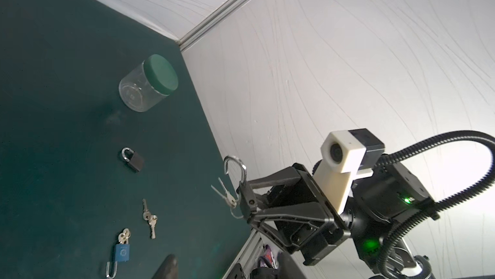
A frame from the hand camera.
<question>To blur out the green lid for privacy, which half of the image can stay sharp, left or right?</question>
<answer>right</answer>
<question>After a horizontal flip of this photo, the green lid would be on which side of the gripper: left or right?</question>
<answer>right</answer>
